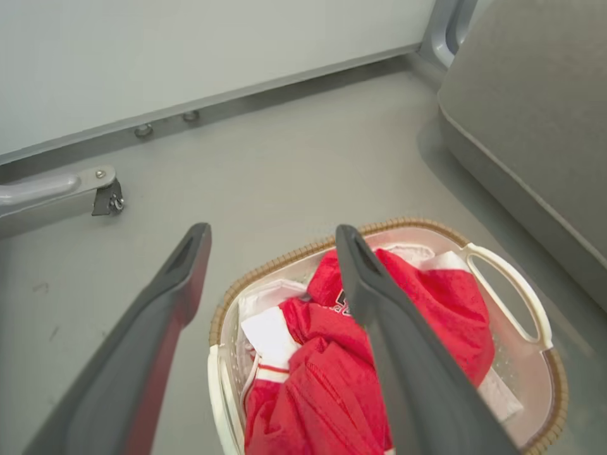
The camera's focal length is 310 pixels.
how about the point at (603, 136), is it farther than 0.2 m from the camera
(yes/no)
Yes.
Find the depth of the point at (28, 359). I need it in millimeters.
386 mm.
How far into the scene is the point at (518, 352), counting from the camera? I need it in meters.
0.325 m.
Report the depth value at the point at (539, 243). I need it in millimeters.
537 mm.
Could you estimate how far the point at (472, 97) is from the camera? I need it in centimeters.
47.0 cm.
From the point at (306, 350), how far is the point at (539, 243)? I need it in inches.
18.1 in.
